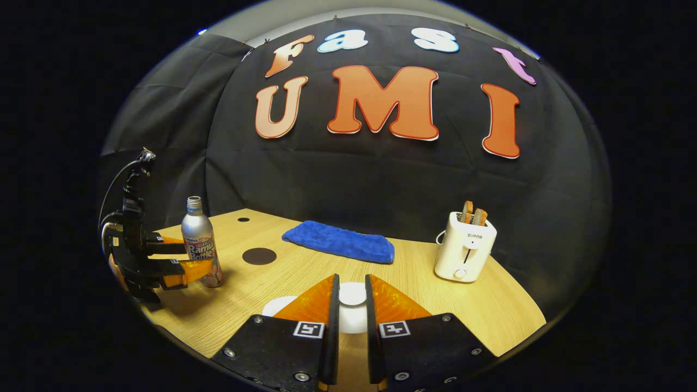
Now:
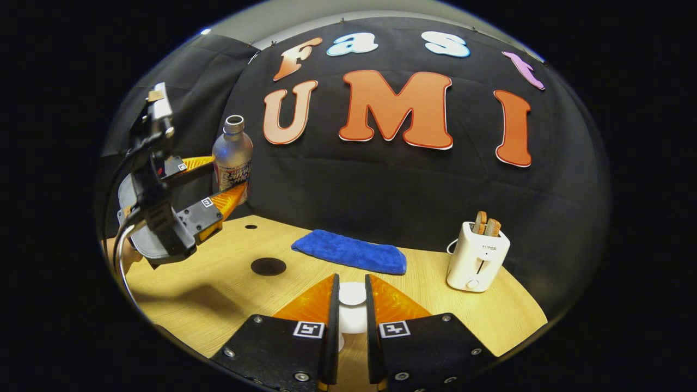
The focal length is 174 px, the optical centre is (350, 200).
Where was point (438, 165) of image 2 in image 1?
[424, 156]
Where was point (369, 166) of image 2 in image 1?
[357, 158]
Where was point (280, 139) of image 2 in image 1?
[271, 133]
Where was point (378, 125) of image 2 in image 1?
[365, 118]
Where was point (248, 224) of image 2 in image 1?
[240, 217]
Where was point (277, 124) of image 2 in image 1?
[269, 119]
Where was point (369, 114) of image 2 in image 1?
[357, 107]
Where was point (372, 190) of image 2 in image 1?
[360, 181]
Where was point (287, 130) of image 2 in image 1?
[278, 125]
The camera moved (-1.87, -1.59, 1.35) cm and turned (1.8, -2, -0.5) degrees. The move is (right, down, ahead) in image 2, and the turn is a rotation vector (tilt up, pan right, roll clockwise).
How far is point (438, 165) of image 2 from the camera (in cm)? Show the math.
In image 1: (424, 156)
Lens distortion: too large to triangulate
Estimated depth ≈ 47.2 cm
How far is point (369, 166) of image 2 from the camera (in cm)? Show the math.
In image 1: (357, 158)
Lens distortion: too large to triangulate
Estimated depth ≈ 56.4 cm
